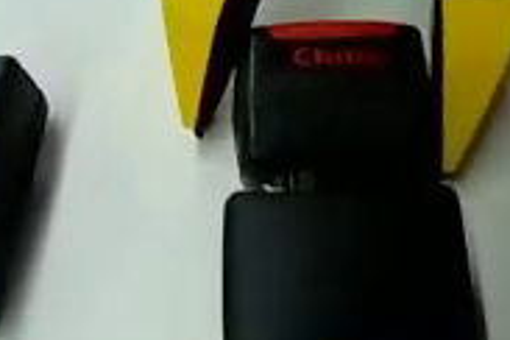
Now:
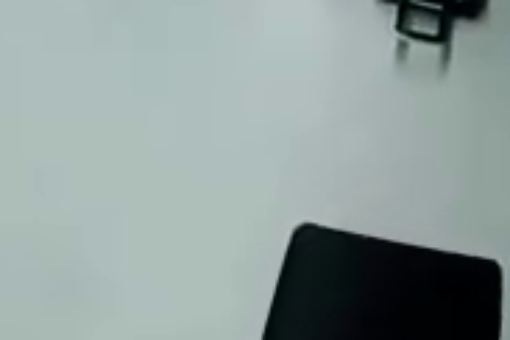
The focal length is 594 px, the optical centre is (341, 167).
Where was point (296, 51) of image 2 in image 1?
out of view
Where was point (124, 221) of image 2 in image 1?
out of view
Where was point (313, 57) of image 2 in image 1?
out of view
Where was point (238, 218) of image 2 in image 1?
out of view
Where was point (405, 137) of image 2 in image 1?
out of view
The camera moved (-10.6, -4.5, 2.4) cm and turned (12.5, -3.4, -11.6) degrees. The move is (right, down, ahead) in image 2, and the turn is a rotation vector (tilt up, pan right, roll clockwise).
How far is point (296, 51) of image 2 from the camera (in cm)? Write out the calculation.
Match in image 1: out of view, so can't triangulate
Depth ≈ 23.0 cm
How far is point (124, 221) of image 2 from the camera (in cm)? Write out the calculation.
Match in image 1: out of view, so can't triangulate
Depth ≈ 16.6 cm
